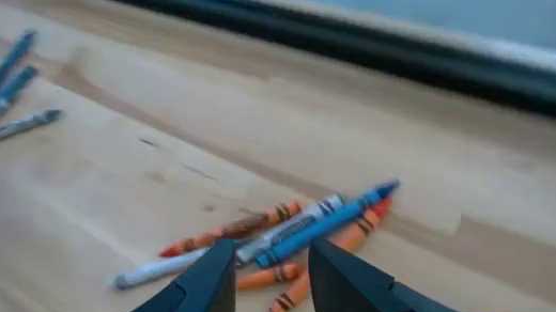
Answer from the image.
1. In gripper coordinates, how is the grey-blue crayon at 22,46 offset from the fingertips?
22.0 cm left, 7.0 cm up, 25.4 cm forward.
2. What depth would a depth sensor at the camera report for the blue crayon at 284,249?
~19.6 cm.
3. Say how far the tool tip is from the orange crayon at 258,222.
~9.9 cm.
4. Would you need to slide right to line up with the blue crayon at 284,249?
Yes.
